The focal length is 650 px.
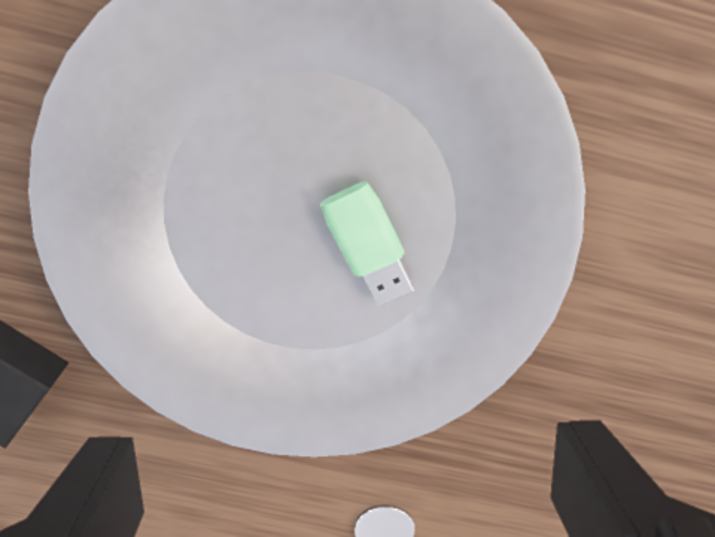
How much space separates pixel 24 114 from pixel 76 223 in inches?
1.38

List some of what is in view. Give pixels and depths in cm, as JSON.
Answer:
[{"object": "USB stick", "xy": [368, 240], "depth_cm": 19.1}, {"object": "plate", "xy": [242, 242], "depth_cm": 19.9}, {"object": "coin", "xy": [385, 522], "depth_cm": 24.8}]

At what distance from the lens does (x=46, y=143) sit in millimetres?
175

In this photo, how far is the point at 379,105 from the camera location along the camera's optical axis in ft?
0.602

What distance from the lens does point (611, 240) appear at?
0.205 meters

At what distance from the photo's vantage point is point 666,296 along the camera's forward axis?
21.3 cm

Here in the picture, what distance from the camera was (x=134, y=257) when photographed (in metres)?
0.196

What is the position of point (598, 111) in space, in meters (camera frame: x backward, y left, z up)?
(-0.189, -0.069, 0.045)

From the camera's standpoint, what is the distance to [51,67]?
18.2 cm

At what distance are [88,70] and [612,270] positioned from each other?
0.540ft

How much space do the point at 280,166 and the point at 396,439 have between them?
0.315ft

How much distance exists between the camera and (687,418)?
0.233 m

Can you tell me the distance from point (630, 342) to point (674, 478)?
63 millimetres

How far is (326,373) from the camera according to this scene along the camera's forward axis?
0.214 m

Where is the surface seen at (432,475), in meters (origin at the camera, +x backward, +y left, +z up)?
(-0.242, -0.028, -0.076)
